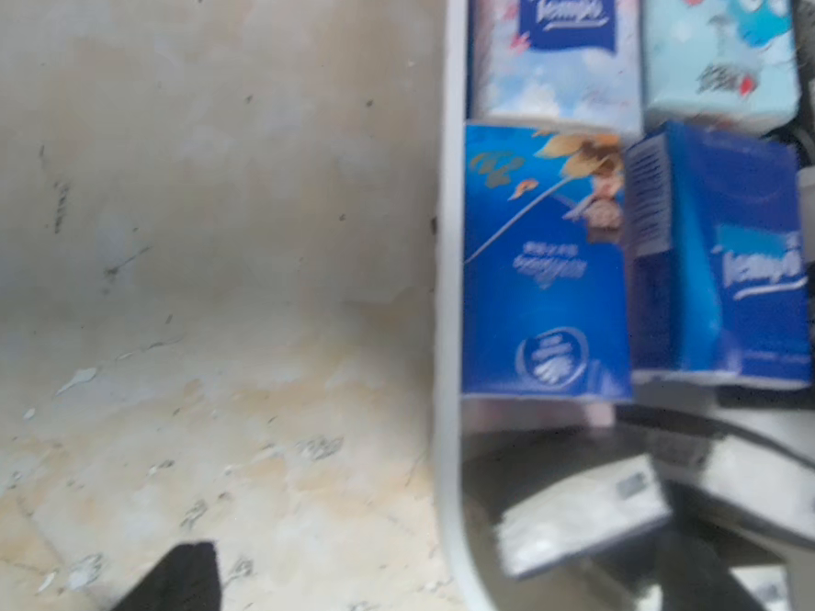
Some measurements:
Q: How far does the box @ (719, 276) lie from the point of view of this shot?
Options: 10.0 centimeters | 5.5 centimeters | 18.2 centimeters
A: 18.2 centimeters
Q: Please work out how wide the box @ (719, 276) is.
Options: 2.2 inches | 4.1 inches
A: 2.2 inches
